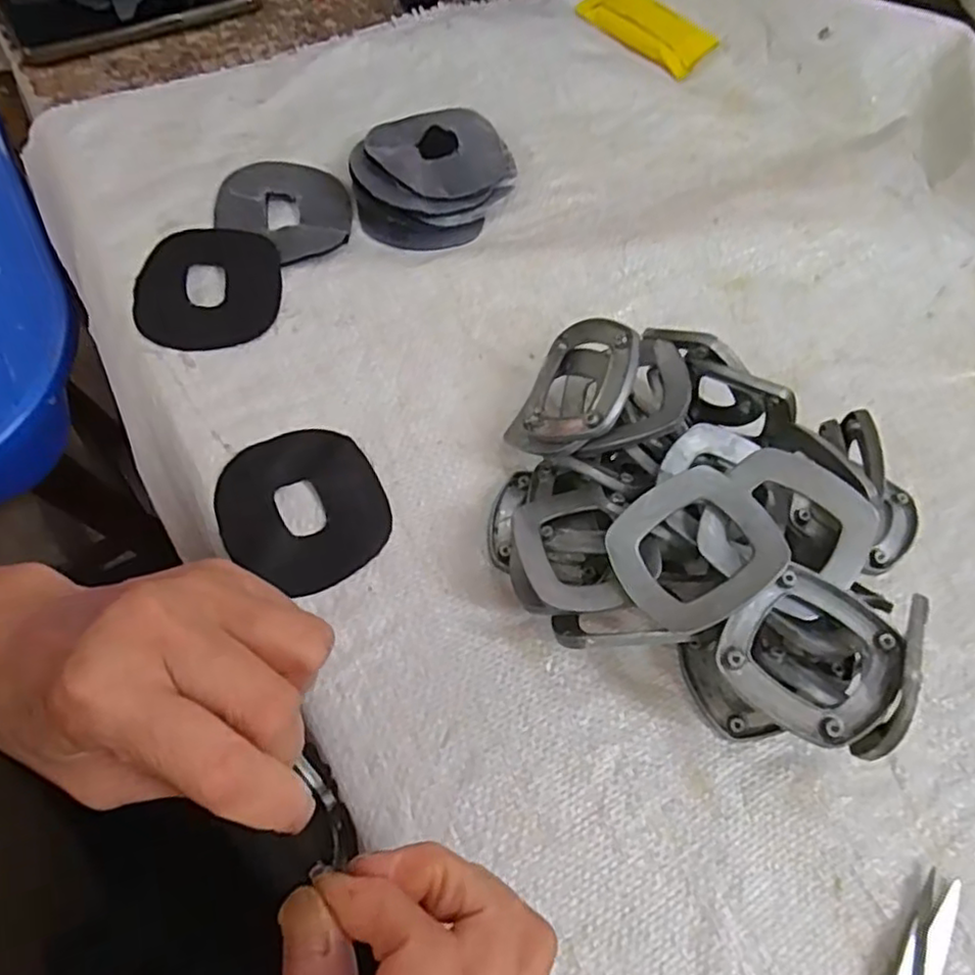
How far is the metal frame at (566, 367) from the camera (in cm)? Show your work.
Edge pixels: (611, 319), (555, 444)
Real size ≈ 6.5 cm
Size in pixels = √((611 − 555)² + (444 − 319)²) = 137 px
Focal length ≈ 670 px
Distance = focal length × real size ÷ size in pixels = 670 × 6.5 ÷ 137 = 31.8 cm
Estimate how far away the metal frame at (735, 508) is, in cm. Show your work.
Edge pixels: (635, 605), (760, 504)
Real size ≈ 6.4 cm
Size in pixels = √((760 − 635)² + (605 − 504)²) = 161 px
Distance = focal length × real size ÷ size in pixels = 670 × 6.4 ÷ 161 = 26.6 cm
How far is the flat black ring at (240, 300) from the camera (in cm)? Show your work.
Edge pixels: (133, 290), (281, 289)
Real size ≈ 8.2 cm
Size in pixels = √((281 − 133)² + (290 − 289)²) = 148 px
Distance = focal length × real size ÷ size in pixels = 670 × 8.2 ÷ 148 = 37.1 cm
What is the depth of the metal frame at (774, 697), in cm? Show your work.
Edge pixels: (744, 606), (887, 721)
Real size ≈ 6.8 cm
Size in pixels = √((887 − 744)² + (721 − 606)²) = 184 px
Distance = focal length × real size ÷ size in pixels = 670 × 6.8 ÷ 184 = 24.8 cm
